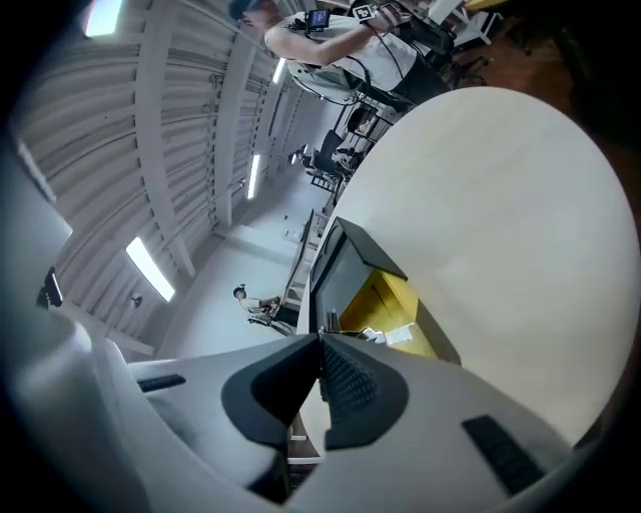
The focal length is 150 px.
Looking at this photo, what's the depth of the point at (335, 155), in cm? Roughly 124.1 centimetres.
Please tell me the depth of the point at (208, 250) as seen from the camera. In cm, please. I'd say 305.0 centimetres.
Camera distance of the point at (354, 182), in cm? Estimated at 62.4 centimetres.
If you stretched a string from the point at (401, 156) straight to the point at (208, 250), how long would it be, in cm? I get 391.4 centimetres.
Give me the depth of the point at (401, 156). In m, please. 0.305 metres, roughly.
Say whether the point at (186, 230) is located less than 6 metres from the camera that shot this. Yes
